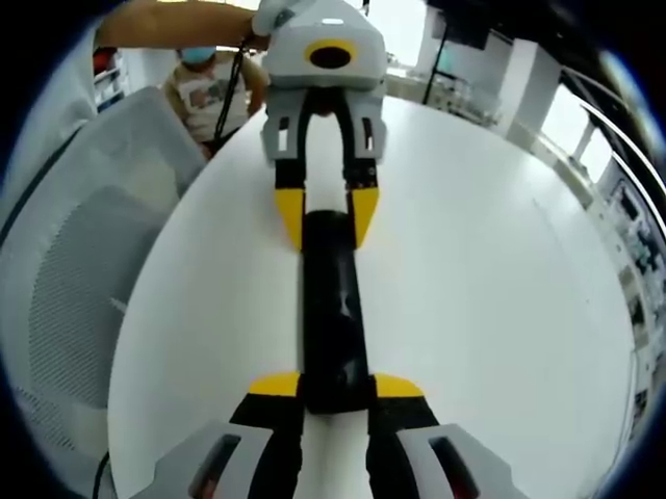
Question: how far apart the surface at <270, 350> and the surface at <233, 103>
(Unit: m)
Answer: Around 1.082 m.

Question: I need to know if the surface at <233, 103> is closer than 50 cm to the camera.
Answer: Nope.

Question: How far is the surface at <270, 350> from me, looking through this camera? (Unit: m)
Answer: Around 0.133 m.

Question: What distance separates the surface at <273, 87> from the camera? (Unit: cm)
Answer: Around 12.2 cm.

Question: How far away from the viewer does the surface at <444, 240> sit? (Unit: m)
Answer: Around 0.199 m.

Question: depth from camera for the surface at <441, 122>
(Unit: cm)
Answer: Around 44.8 cm.

